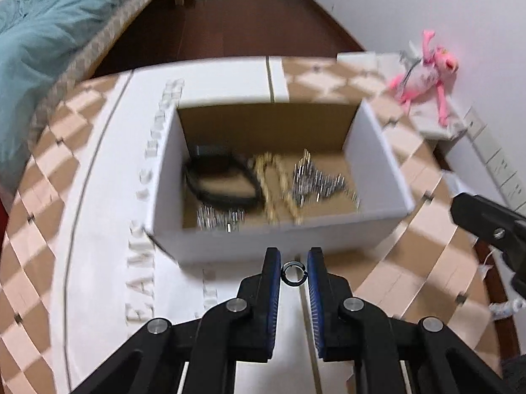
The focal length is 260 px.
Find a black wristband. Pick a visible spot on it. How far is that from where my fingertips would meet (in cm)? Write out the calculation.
Where the fingertips would meet: at (290, 254), depth ≈ 13.1 cm
Black wristband: at (206, 161), depth ≈ 23.2 cm
Forward = object depth - fingertip depth = 23.2 - 13.1 = 10.1 cm
Right of the fingertips ≈ -7.8 cm
Down from the fingertips ≈ -5.9 cm
Distance = sqrt(forward^2 + right^2 + down^2) = sqrt(10.1^2 + (-7.8)^2 + (-5.9)^2) = 14.1 cm
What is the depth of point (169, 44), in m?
1.235
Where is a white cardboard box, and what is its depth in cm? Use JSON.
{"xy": [385, 195], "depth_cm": 20.6}
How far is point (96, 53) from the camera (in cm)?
45.3
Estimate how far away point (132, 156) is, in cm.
25.1
